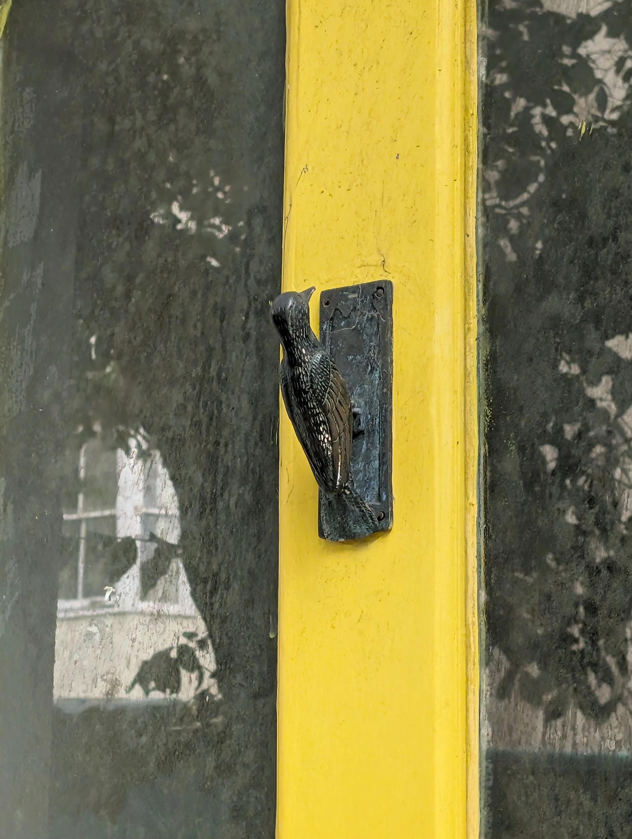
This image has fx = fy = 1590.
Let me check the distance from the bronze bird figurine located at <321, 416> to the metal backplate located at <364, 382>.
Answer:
6.2 centimeters
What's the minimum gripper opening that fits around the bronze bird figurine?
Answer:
About 3.4 centimeters across.
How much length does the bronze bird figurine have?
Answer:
14.4 centimeters or so.
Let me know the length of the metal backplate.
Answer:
It measures roughly 14.6 centimeters.
